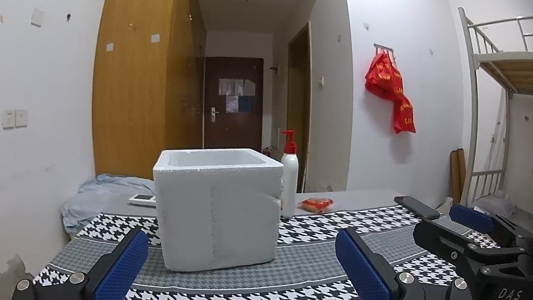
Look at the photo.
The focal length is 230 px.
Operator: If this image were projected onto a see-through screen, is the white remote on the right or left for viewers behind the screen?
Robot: right
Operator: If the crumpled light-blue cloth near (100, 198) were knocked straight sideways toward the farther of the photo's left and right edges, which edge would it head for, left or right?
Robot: right
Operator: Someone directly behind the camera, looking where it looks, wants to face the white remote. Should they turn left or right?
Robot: left
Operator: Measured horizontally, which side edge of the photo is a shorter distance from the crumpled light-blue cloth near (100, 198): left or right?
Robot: left
